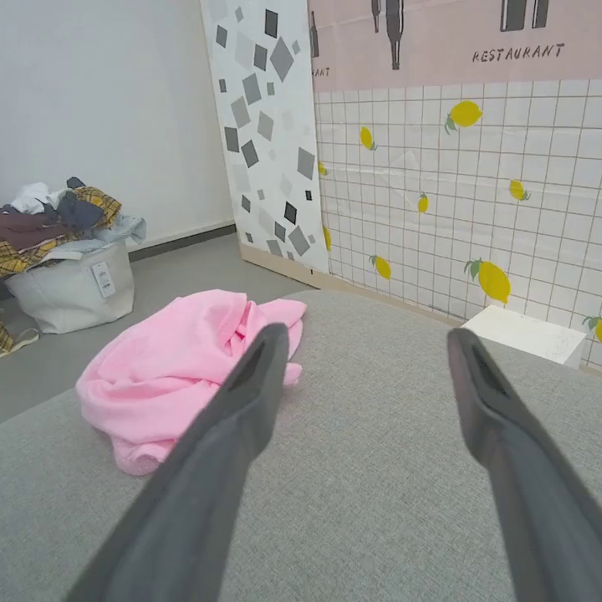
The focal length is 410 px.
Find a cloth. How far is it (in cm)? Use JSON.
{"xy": [156, 373], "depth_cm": 32.4}
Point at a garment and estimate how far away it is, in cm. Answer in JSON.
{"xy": [22, 228], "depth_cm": 114.1}
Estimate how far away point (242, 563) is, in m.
0.238
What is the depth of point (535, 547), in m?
0.061
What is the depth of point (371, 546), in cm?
24.1
